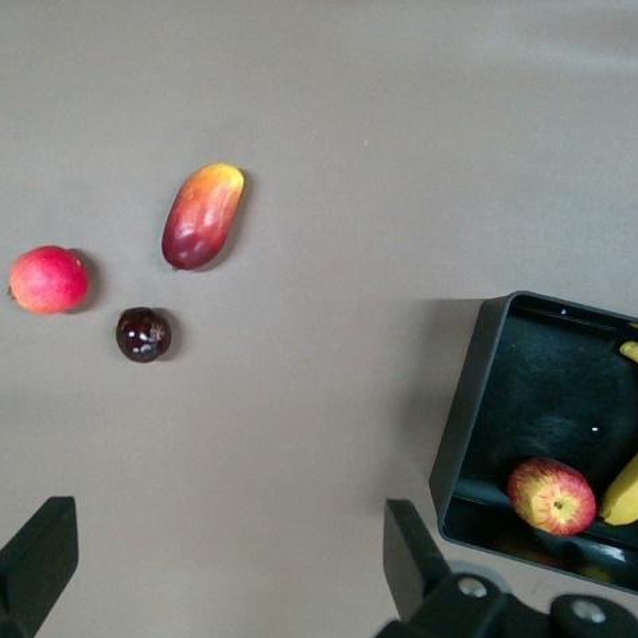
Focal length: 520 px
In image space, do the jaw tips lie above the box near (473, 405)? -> no
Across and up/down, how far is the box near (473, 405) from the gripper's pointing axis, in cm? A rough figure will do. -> right 20, down 4
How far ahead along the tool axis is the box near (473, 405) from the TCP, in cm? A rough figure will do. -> 32
